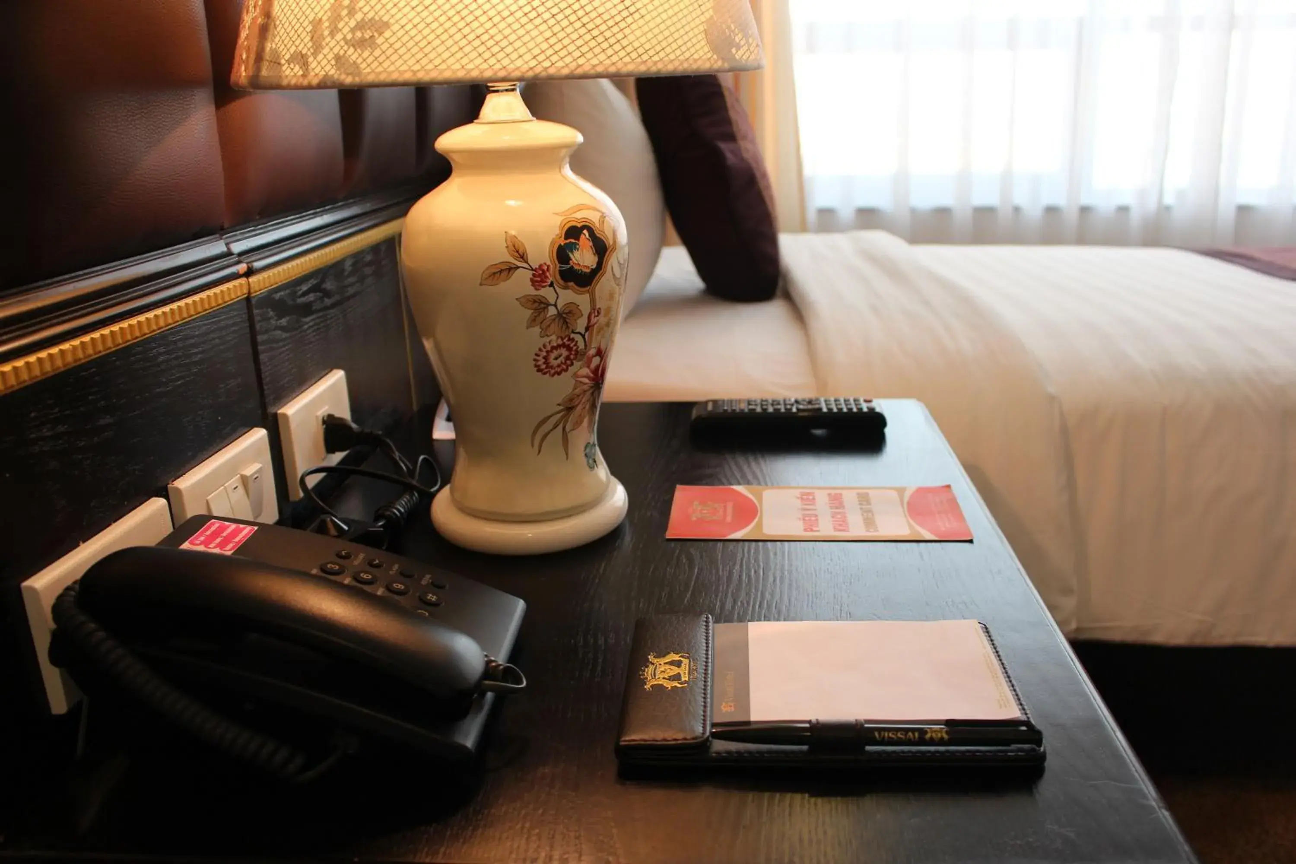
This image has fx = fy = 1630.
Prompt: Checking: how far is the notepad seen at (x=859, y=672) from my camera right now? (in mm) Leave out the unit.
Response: 742

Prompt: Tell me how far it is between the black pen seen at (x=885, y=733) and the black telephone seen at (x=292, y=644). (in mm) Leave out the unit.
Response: 253

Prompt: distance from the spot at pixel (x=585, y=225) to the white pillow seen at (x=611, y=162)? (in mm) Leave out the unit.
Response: 687

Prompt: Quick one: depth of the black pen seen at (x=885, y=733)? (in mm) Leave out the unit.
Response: 695

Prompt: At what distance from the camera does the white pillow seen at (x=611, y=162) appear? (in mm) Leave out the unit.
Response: 1527

